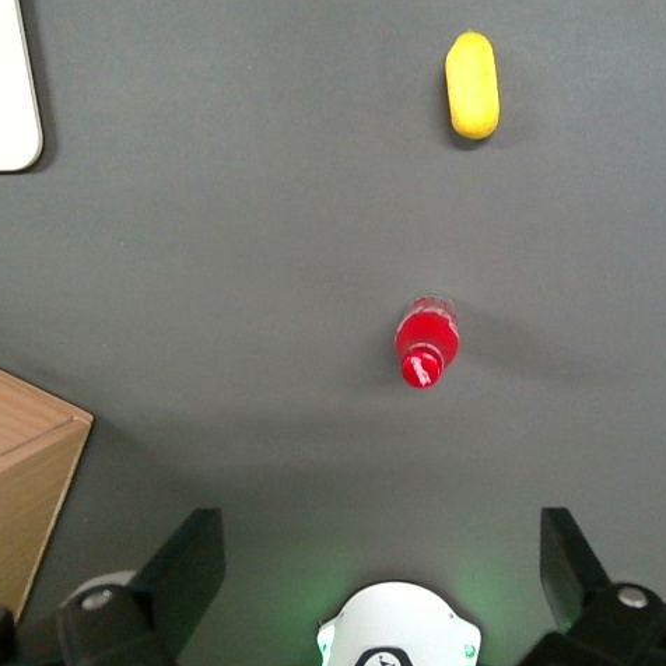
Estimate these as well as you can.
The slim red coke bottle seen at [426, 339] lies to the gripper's right.
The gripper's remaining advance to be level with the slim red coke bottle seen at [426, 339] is 9.7 in.
